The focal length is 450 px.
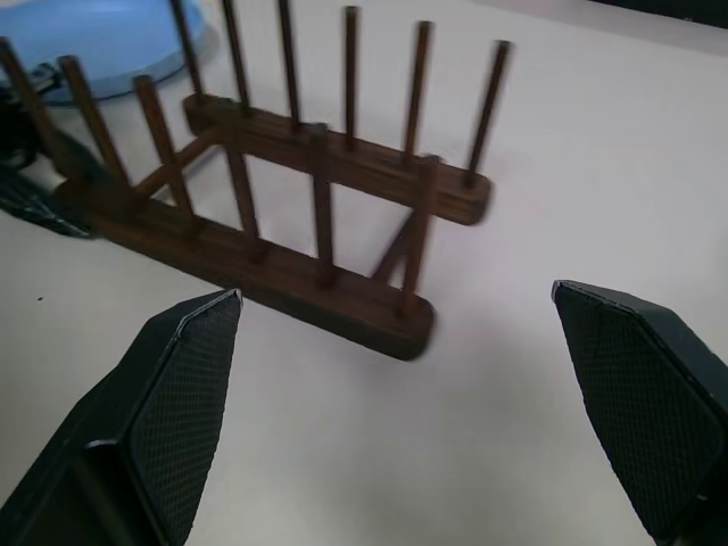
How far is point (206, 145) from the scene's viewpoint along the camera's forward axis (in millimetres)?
288

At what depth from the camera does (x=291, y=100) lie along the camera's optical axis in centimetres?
27.9

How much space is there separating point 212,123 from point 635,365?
11.49 inches

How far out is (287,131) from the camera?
28.6cm

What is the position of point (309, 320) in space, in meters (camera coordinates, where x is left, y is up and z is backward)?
(0.023, -0.022, -0.212)

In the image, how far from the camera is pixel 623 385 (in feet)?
0.253

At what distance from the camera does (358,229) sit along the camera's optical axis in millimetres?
252

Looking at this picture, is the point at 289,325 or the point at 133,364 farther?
the point at 289,325

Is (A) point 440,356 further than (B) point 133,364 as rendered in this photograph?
Yes

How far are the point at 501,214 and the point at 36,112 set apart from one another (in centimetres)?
24.7

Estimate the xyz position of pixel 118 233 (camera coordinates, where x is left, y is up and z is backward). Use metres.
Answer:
(0.126, 0.020, -0.234)

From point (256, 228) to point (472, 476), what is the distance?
13.7 centimetres

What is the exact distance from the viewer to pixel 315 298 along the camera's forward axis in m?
0.201

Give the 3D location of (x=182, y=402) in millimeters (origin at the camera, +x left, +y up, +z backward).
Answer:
(28, -21, -71)

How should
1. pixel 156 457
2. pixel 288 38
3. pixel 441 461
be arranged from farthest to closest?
pixel 288 38
pixel 441 461
pixel 156 457

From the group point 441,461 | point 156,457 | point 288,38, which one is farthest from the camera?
point 288,38

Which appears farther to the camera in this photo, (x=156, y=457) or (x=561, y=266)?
(x=561, y=266)

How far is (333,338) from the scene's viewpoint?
210 mm

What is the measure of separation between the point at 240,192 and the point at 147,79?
0.061 metres

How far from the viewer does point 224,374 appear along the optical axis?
93 mm

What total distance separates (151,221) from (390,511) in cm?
17.9

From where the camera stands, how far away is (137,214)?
0.774 ft

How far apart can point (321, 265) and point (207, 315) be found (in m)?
0.115
